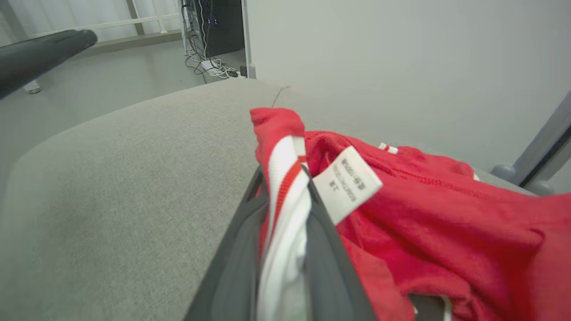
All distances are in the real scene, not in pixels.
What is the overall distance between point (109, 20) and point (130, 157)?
2860mm

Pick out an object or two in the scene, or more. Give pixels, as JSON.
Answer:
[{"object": "red-and-white band", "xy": [285, 200]}]

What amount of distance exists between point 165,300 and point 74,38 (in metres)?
0.192

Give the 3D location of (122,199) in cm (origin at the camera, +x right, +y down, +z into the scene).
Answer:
(-17.1, 4.5, 22.9)

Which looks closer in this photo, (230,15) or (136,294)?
(136,294)

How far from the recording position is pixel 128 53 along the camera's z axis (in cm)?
231.4

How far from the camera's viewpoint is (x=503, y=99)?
0.411 m

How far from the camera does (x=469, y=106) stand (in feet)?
1.505

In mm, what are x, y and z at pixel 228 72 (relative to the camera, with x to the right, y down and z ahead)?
(-396, -621, 1580)

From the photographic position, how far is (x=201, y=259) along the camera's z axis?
0.173 meters

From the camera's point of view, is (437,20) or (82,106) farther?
(82,106)

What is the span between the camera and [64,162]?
0.932 feet

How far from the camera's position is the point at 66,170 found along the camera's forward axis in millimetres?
272

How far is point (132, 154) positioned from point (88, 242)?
0.127 metres

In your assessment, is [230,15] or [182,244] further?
[230,15]

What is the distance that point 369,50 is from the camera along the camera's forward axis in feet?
1.897

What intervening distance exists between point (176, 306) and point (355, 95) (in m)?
0.669

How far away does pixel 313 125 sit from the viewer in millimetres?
336
